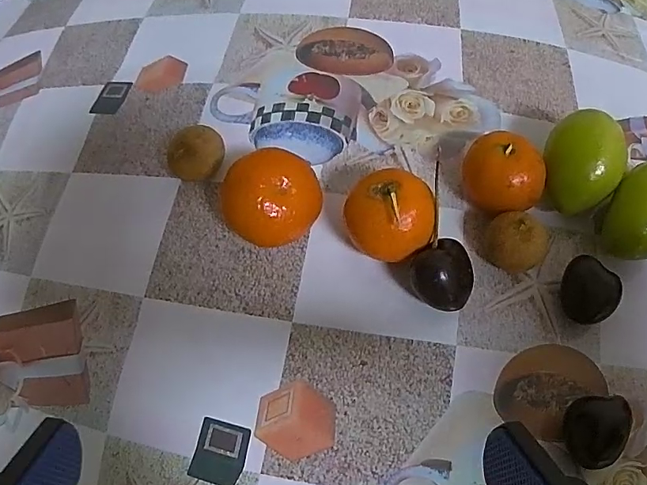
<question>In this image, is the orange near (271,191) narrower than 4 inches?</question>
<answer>Yes</answer>
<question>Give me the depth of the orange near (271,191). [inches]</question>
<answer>7.3 inches</answer>
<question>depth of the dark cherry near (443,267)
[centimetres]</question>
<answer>17.4 centimetres</answer>
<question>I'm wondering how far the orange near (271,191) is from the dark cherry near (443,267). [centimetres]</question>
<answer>7.1 centimetres</answer>
